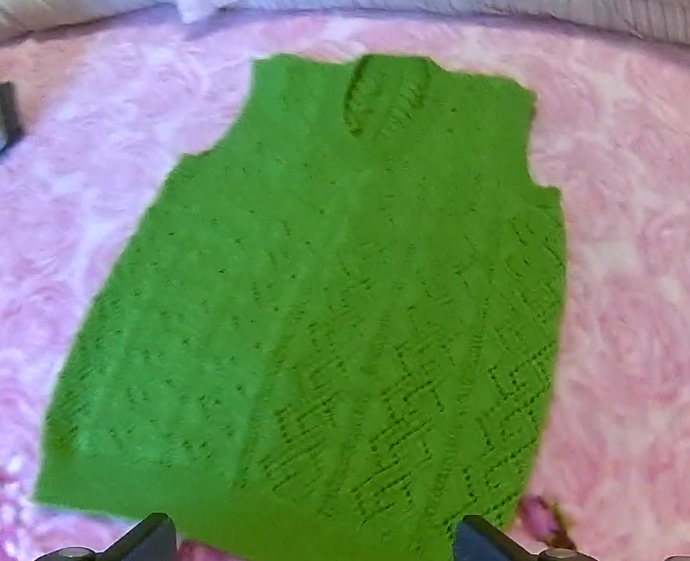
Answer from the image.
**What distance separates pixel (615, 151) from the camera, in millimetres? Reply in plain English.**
Looking through the camera, pixel (615, 151) is about 528 mm away.

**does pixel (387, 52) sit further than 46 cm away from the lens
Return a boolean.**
True

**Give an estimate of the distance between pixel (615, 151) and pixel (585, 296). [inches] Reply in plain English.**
The distance from pixel (615, 151) to pixel (585, 296) is 7.5 in.

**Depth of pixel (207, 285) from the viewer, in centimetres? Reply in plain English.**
The depth of pixel (207, 285) is 47.0 cm.

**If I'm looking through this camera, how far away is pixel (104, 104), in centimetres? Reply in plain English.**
From where the picture was taken, pixel (104, 104) is about 71.5 cm away.

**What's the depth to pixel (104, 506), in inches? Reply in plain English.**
From the viewpoint of this photo, pixel (104, 506) is 14.6 in away.

